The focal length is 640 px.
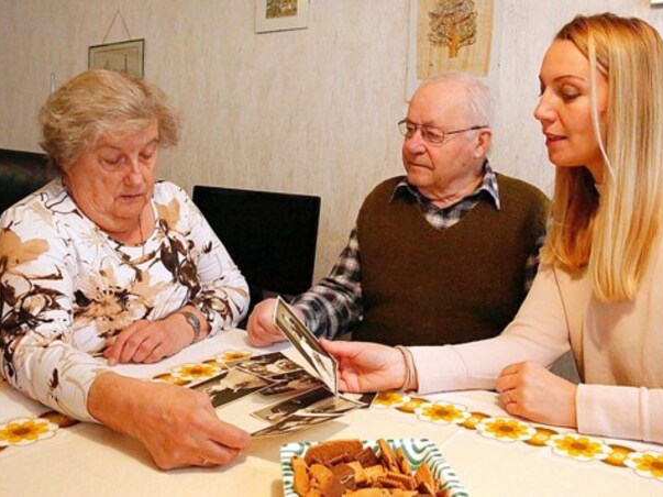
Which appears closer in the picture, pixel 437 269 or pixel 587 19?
pixel 587 19

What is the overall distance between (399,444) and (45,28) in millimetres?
3410

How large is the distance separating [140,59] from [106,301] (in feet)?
6.56

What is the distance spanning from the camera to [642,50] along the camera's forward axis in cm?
105

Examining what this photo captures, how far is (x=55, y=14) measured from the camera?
3407mm

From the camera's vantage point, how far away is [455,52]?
2.07m

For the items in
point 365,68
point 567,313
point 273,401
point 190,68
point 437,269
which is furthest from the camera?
point 190,68

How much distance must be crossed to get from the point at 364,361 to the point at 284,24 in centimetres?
177

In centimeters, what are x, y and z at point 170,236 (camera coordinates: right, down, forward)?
(-37, -3, 152)

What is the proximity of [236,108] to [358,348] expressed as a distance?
6.00ft

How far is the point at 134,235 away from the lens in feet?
4.71

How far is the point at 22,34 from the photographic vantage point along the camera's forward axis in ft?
11.7

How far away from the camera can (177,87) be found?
291cm

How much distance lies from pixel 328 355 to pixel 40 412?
45 cm

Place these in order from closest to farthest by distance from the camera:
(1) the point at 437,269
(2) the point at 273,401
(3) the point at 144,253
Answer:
1. (2) the point at 273,401
2. (3) the point at 144,253
3. (1) the point at 437,269

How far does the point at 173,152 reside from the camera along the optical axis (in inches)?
117

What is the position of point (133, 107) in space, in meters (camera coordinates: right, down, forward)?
(-0.40, -0.29, 1.34)

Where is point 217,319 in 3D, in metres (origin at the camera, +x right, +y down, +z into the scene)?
(-0.26, 0.16, 1.47)

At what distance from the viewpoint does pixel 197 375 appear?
3.83 ft

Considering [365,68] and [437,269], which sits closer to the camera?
[437,269]

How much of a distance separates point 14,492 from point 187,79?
2.36 metres

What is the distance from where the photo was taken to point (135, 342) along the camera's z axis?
1238 mm
